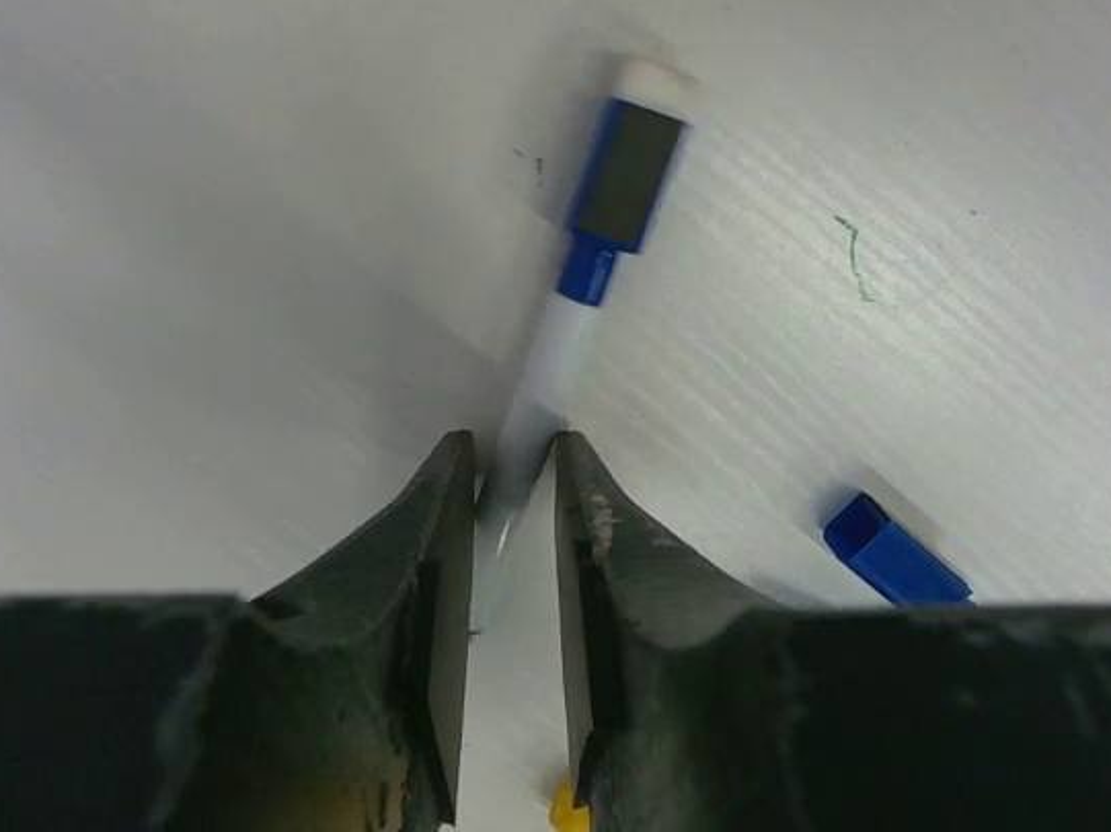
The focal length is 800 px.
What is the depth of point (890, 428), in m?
0.149
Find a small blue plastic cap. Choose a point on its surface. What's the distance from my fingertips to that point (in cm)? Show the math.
Where the fingertips would meet: pixel (513, 441), depth ≈ 14.9 cm
Small blue plastic cap: pixel (863, 535), depth ≈ 14.6 cm
Forward = object depth - fingertip depth = 14.6 - 14.9 = -0.3 cm
Right of the fingertips ≈ 6.4 cm
Down from the fingertips ≈ 1.7 cm
Total distance = sqrt(forward^2 + right^2 + down^2) = sqrt((-0.3)^2 + 6.4^2 + 1.7^2) = 6.6 cm
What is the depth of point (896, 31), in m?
0.131
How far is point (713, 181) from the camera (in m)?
0.137
